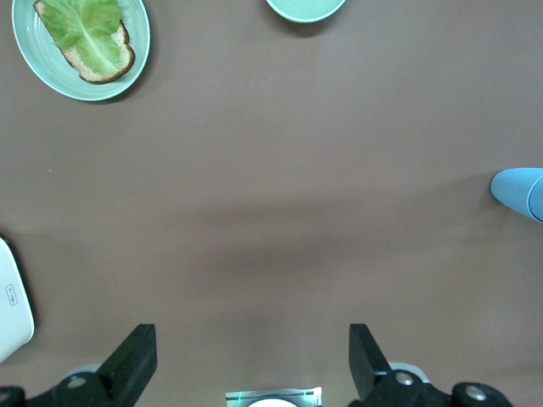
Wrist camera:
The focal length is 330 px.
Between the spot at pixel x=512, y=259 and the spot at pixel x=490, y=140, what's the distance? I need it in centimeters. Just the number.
23
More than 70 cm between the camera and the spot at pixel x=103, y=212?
no
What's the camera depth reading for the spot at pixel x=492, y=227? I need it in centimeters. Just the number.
58
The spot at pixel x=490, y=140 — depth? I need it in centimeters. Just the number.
54
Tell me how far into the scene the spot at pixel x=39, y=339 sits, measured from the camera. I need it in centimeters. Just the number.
63
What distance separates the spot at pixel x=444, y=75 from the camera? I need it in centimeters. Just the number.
51
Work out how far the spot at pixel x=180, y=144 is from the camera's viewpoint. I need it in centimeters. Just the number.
54
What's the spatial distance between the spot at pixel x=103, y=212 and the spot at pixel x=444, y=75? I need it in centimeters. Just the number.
61
